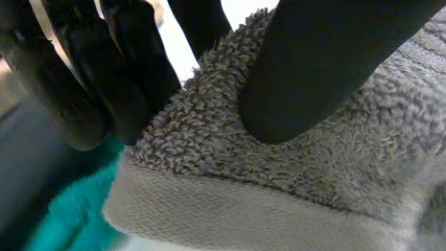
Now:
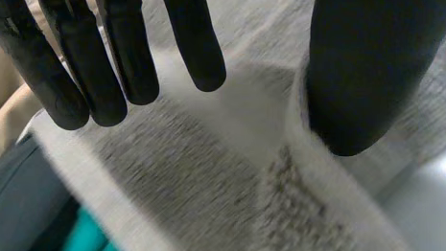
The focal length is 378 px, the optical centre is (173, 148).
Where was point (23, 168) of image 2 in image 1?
out of view
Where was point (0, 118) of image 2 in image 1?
out of view
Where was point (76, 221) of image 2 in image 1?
[42, 219]
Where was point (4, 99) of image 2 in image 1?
out of view
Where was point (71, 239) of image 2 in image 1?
[36, 235]
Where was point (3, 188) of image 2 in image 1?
out of view
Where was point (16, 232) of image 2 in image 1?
out of view
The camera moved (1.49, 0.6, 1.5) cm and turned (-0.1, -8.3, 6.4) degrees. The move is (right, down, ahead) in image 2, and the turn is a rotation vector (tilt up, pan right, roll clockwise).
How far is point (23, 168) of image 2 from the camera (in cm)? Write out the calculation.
In image 1: out of view, so can't triangulate
Depth by eye ~ 21.2 cm
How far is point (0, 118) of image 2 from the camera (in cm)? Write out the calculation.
In image 1: out of view, so can't triangulate
Depth by eye ~ 42.6 cm
